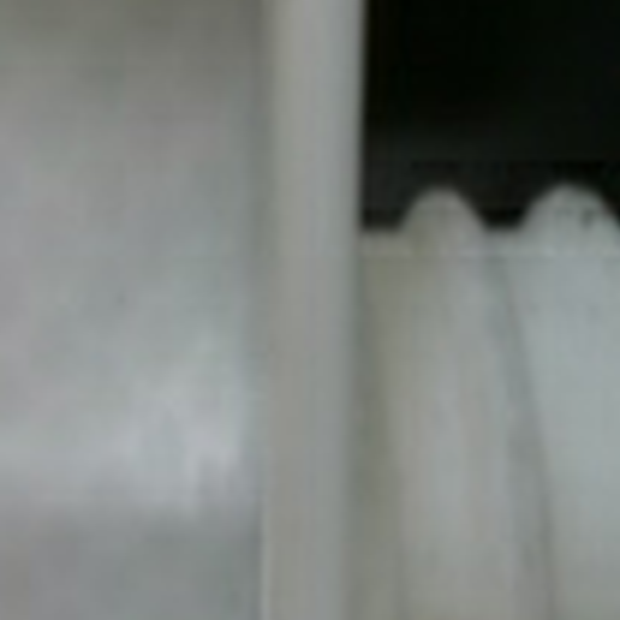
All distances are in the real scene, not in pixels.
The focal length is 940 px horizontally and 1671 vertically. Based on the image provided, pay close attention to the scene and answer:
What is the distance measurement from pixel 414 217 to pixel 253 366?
34 millimetres

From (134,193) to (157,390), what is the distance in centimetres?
1.3

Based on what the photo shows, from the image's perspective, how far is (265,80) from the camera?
0.304ft

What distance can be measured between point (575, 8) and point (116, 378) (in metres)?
0.051

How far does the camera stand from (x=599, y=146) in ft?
0.321

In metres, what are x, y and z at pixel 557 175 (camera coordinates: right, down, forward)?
(0.025, -0.008, 0.098)

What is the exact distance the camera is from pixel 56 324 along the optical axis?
0.317 feet

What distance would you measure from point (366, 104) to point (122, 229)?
0.085 ft

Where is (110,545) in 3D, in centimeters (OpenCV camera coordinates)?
(-2.2, 1.5, 10.3)

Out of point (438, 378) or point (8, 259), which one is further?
point (8, 259)

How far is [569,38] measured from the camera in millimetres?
95

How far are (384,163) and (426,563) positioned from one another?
0.038 metres

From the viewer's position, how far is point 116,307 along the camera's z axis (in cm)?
9.7

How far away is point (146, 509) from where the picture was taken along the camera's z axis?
0.335 feet

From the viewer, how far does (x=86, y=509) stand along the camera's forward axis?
0.333ft

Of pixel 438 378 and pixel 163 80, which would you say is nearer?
pixel 438 378

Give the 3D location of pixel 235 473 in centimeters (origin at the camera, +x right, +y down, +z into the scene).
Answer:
(-0.8, 1.0, 10.2)

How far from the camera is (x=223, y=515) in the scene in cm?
10.3

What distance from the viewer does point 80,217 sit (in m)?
0.094

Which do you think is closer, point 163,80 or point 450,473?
point 450,473
